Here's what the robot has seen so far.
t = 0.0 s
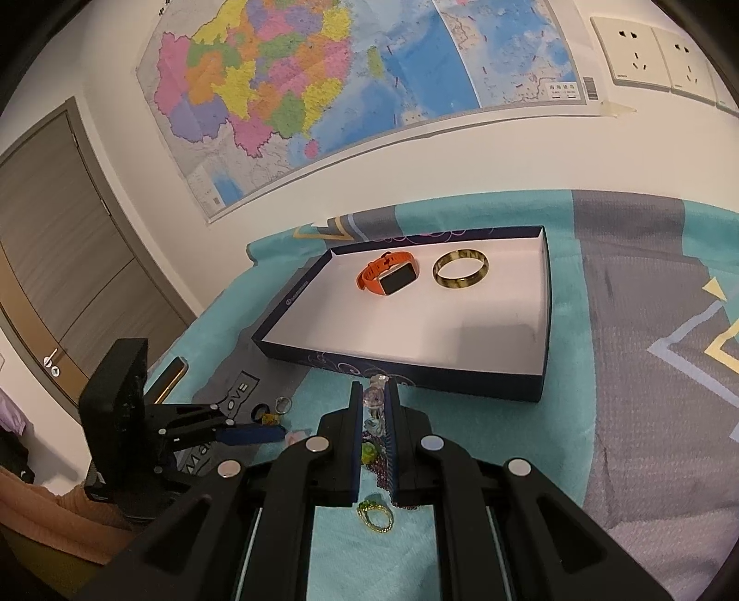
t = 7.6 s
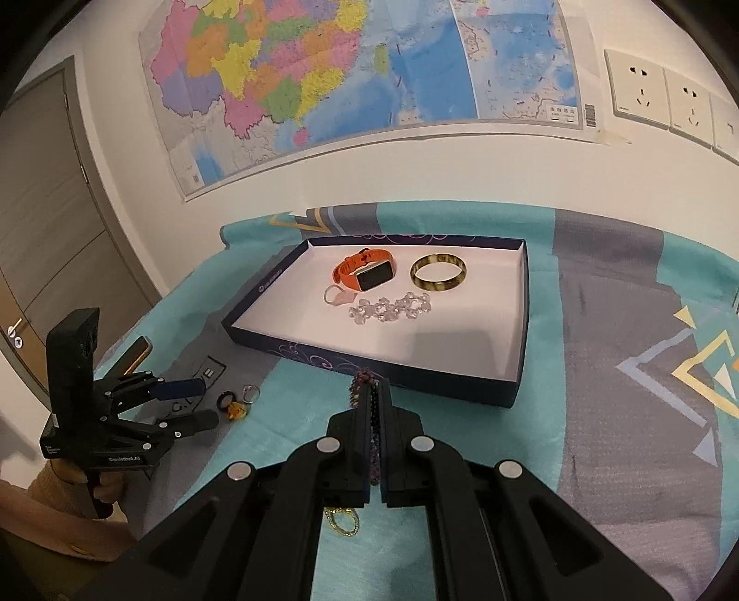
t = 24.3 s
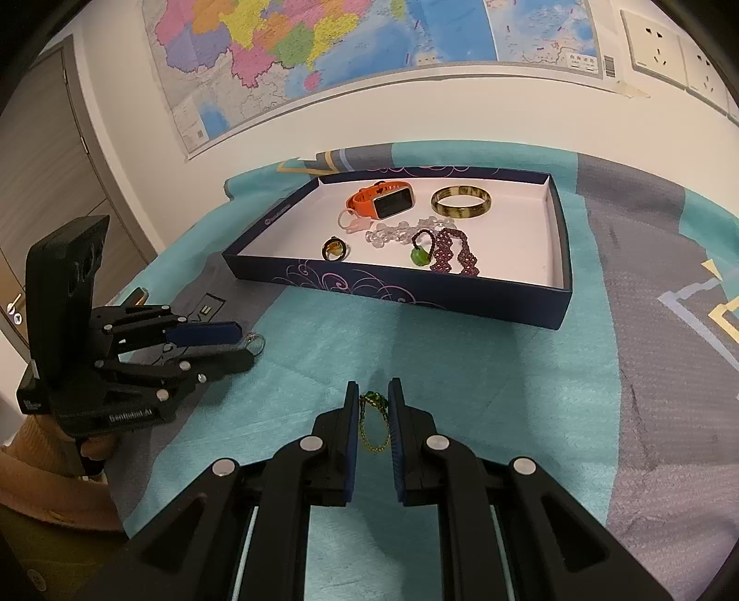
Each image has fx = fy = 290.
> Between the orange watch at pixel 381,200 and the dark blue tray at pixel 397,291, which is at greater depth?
the orange watch
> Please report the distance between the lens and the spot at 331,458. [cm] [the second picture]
about 7.2 cm
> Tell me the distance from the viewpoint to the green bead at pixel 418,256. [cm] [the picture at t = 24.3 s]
about 20.6 cm
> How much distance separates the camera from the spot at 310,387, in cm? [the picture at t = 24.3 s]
about 16.2 cm
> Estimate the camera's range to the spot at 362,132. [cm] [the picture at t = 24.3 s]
about 36.6 cm
